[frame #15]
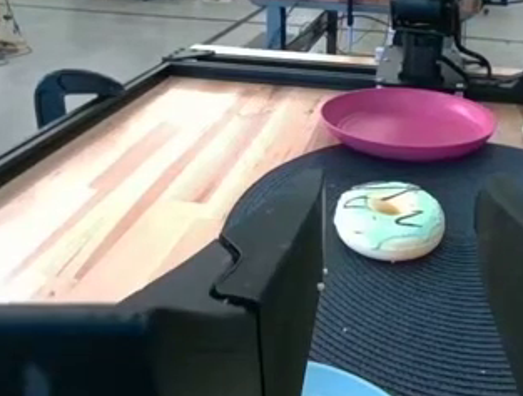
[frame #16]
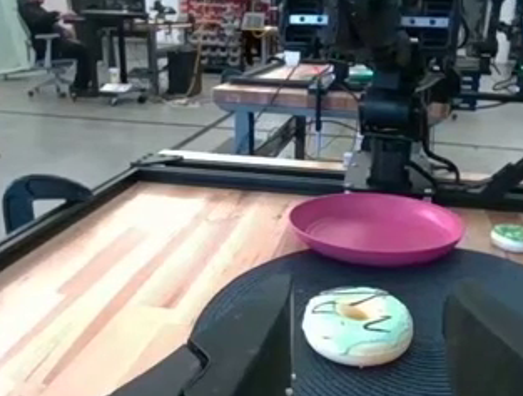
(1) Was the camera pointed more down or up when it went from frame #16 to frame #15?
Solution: Down
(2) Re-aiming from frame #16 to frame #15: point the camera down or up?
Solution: Down
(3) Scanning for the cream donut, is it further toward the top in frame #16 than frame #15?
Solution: No
